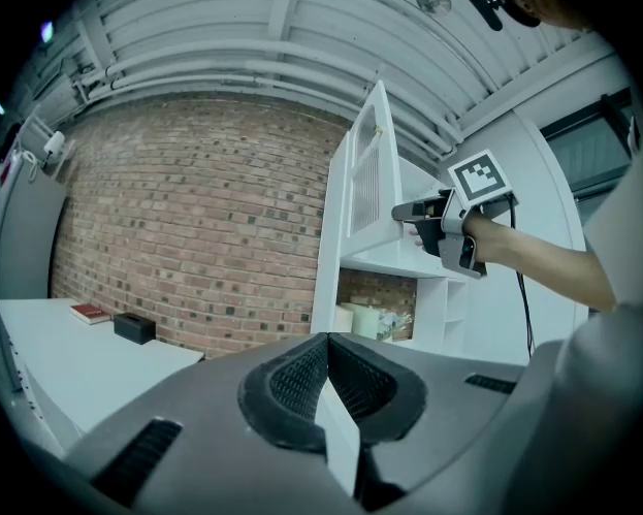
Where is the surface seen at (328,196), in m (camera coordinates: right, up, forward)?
(0.037, 0.322, 0.789)

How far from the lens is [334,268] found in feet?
1.798

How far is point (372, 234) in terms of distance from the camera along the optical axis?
35.5cm

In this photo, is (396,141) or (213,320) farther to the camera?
(396,141)

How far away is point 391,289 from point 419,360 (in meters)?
1.016

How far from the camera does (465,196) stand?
14.2 centimetres

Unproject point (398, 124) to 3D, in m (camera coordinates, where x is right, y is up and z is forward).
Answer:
(0.687, 1.202, 1.053)

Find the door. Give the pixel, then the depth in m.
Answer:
(366, 184), 0.434 m

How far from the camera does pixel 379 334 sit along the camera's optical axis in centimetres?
60.7

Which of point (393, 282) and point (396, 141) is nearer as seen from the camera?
point (393, 282)

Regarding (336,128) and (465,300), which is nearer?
(465,300)

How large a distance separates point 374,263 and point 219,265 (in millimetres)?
712

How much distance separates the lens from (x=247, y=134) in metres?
0.803

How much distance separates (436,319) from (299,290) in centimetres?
80.7

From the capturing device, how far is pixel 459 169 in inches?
5.76

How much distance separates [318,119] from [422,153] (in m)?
1.218

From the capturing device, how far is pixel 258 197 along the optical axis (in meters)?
0.788

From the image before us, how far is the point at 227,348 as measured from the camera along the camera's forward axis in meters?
0.649
